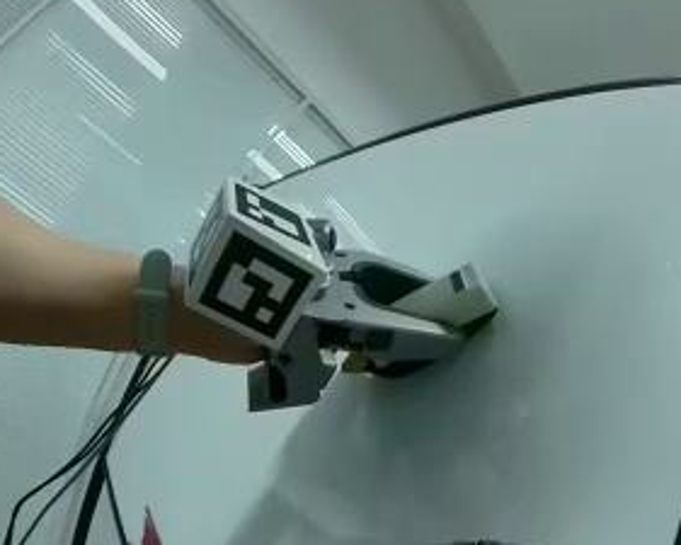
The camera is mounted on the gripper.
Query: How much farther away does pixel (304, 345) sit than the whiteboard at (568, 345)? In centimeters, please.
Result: Approx. 5 cm.
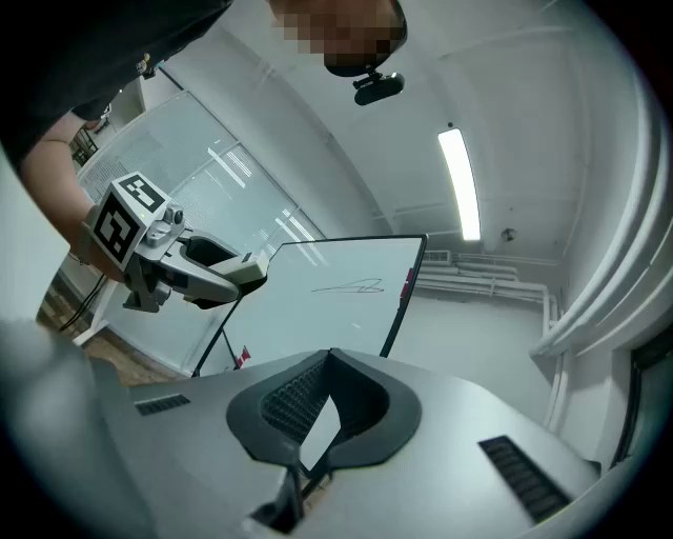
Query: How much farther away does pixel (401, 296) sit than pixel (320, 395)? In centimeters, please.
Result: Approx. 40 cm.
